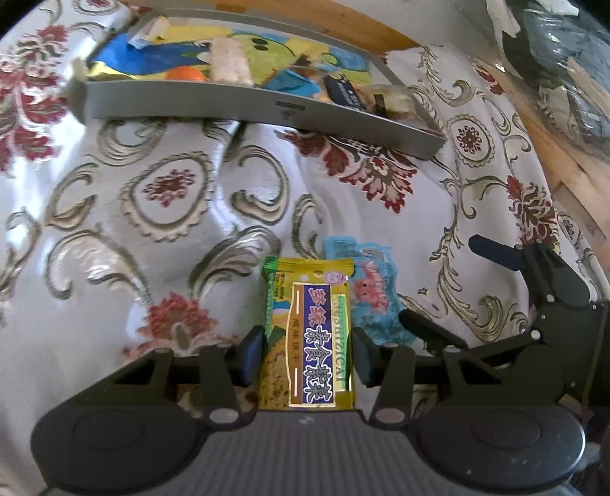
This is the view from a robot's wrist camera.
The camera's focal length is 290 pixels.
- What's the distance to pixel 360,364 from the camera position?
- Roughly 4.7 inches
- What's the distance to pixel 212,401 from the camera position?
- Roughly 2.5 inches
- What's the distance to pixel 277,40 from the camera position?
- Roughly 12.2 inches
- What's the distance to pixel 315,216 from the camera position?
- Roughly 8.0 inches
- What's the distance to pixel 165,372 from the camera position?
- Roughly 2.9 inches
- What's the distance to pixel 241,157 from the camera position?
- Roughly 7.5 inches
